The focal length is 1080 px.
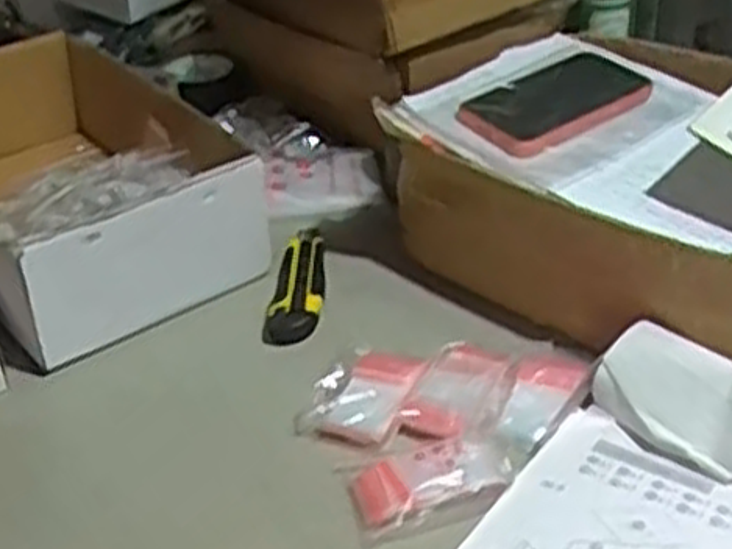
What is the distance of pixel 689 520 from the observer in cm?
62.1

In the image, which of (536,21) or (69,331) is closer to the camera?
(69,331)

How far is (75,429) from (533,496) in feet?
0.934

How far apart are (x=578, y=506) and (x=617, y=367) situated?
0.104m

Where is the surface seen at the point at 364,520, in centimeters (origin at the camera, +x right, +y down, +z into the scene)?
(-0.1, 14.3, 62.7)

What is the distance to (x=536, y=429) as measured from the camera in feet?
2.273

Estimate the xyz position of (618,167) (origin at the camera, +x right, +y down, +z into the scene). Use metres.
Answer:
(0.180, -0.076, 0.768)

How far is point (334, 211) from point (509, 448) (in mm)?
294

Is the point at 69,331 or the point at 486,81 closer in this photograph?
the point at 69,331

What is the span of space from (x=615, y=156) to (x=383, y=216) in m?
0.211

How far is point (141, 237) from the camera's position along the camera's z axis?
73.9 centimetres

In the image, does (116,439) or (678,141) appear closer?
(116,439)

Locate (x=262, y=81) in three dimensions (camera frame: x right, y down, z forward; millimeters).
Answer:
(-98, -184, 1028)

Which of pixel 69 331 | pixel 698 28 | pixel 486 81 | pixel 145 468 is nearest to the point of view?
pixel 145 468

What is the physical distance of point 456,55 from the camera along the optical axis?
929mm

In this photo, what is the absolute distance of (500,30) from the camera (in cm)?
96.0

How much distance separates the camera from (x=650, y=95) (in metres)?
0.831

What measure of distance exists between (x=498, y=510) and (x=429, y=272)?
260 millimetres

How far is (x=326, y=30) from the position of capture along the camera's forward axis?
0.905 metres

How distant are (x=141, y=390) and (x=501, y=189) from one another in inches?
10.89

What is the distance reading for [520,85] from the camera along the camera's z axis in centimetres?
81.4

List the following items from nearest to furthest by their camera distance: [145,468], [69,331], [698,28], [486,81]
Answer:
[145,468]
[69,331]
[486,81]
[698,28]

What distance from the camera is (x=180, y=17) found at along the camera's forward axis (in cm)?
113.7
